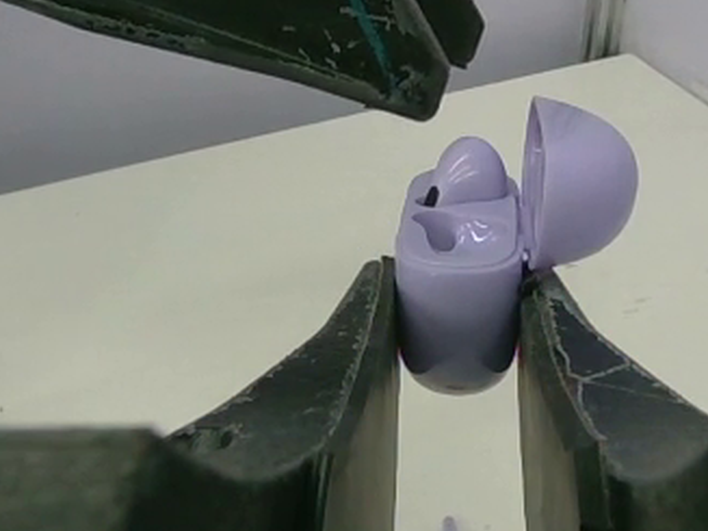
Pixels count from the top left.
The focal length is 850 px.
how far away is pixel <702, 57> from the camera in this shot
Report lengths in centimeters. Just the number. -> 79.2
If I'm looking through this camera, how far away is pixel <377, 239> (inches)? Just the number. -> 25.8
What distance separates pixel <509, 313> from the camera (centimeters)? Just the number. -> 12.8
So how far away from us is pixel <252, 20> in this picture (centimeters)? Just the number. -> 16.0
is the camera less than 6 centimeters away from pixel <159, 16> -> no
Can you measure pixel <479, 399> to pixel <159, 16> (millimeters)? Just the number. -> 409
